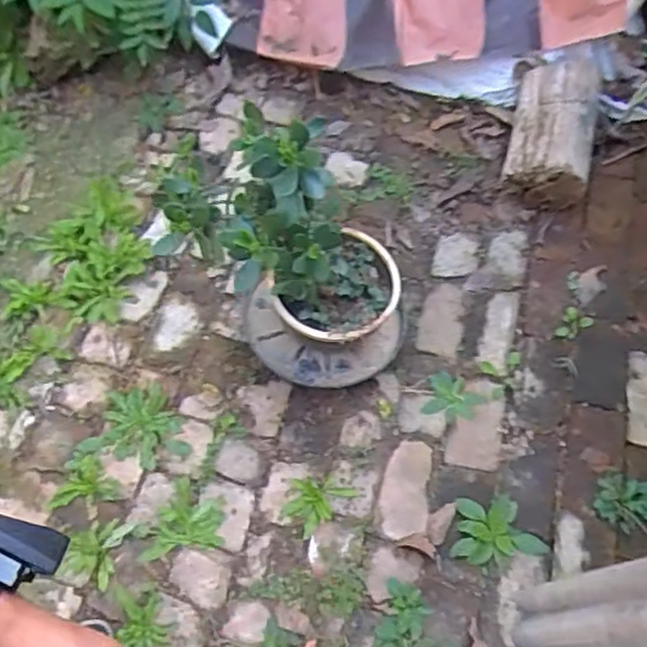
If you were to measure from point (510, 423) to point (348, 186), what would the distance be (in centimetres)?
78.4

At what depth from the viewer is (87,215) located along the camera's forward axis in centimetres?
169.2

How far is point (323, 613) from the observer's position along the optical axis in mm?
1294

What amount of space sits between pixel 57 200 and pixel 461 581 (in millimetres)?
1333

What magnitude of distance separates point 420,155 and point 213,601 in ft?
4.25

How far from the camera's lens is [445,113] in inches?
79.62

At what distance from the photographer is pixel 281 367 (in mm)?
1496

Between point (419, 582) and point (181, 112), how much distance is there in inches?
55.73

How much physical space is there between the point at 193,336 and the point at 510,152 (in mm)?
969

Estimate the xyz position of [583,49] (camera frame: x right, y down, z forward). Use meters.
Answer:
(0.751, -0.791, 1.981)

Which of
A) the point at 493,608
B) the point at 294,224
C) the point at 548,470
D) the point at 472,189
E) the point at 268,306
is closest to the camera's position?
the point at 294,224

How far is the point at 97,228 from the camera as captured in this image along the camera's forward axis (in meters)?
1.65

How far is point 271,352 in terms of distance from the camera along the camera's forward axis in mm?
1519

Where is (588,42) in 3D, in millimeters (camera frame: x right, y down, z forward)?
(758, -806, 1965)

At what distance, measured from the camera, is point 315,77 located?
207.4 centimetres

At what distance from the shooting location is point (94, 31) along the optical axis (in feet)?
5.86

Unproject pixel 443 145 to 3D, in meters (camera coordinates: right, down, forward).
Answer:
(0.356, -0.529, 2.031)

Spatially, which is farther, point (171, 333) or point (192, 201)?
point (171, 333)

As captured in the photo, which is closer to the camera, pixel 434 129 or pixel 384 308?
pixel 384 308

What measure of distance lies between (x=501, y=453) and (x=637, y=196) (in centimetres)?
89.0

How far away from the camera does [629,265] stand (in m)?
1.73

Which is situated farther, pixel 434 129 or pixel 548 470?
pixel 434 129

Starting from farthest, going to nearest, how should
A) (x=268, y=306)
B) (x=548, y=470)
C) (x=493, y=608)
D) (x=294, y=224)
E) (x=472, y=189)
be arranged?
(x=472, y=189), (x=268, y=306), (x=548, y=470), (x=493, y=608), (x=294, y=224)
